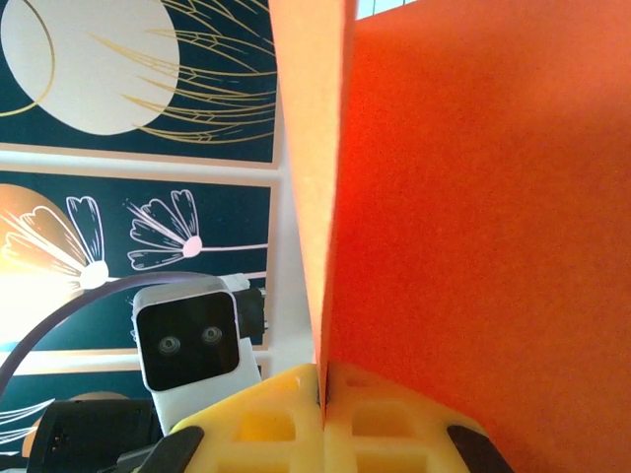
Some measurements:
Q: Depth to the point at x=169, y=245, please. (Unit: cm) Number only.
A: 67.6
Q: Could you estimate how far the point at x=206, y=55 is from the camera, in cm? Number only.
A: 63.6
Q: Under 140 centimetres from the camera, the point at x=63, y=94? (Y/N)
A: Y.
